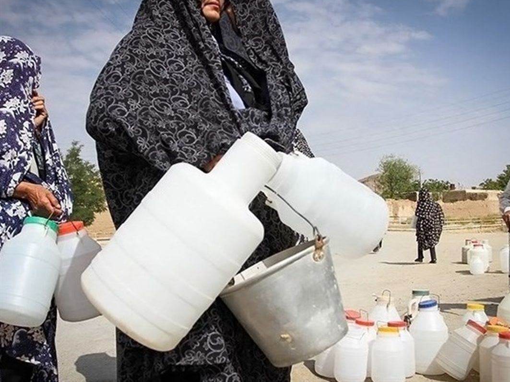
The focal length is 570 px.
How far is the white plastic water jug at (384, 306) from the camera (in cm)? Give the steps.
Edges: (384, 289), (384, 323)
Actual size ≈ 22.5 cm
Apparent size = 323 - 289 = 34 px
Distance from the camera = focal length × actual size / apparent size = 570 × 22.5 / 34 = 377.2 cm
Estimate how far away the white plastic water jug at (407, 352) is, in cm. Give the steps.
Edges: (396, 320), (415, 374)
Actual size ≈ 32.4 cm
Apparent size = √((415 - 396)² + (374 - 320)²) = 57 px
Distance from the camera = focal length × actual size / apparent size = 570 × 32.4 / 57 = 324.0 cm
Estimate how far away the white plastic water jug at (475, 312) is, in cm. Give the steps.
Edges: (462, 318), (488, 318)
Actual size ≈ 16.5 cm
Apparent size = 488 - 462 = 26 px
Distance from the camera = focal length × actual size / apparent size = 570 × 16.5 / 26 = 361.7 cm
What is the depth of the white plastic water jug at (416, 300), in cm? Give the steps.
Edges: (428, 289), (405, 315)
Actual size ≈ 23.6 cm
Apparent size = √((428 - 405)² + (315 - 289)²) = 35 px
Distance from the camera = focal length × actual size / apparent size = 570 × 23.6 / 35 = 384.3 cm
